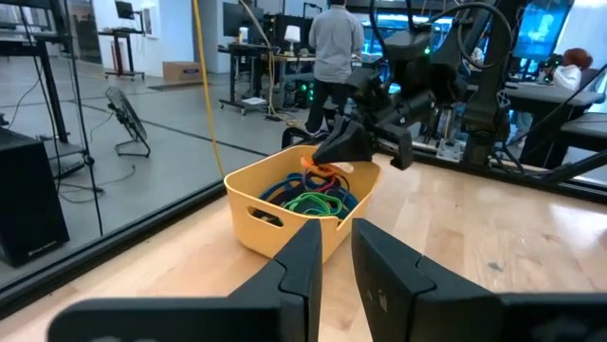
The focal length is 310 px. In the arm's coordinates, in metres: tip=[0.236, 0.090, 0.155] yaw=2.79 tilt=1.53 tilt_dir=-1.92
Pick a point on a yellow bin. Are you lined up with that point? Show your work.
Yellow bin: pixel (264, 237)
Going straight down, the gripper lands: below the picture
Gap right in the picture ≈ -0.043 m
Gap up in the picture ≈ 0.184 m
Picture right, in the arm's axes = (cos(yaw), sin(yaw)) = (cos(2.79), sin(2.79)) = (-0.939, 0.344)
Picture up, in the arm's axes = (-sin(yaw), cos(yaw)) = (-0.344, -0.939)
Move = gap right × picture right + gap up × picture up = -0.043 × (-0.939, 0.344) + 0.184 × (-0.344, -0.939) = (-0.023, -0.188) m
Target = tip + move = (0.236, 0.090) + (-0.023, -0.188) = (0.213, -0.098) m
Distance to move = √((-0.023)² + (-0.188)²) = 0.189 m
Lined up (within 0.02 m)? 0.189 ≥ 0.02, so no
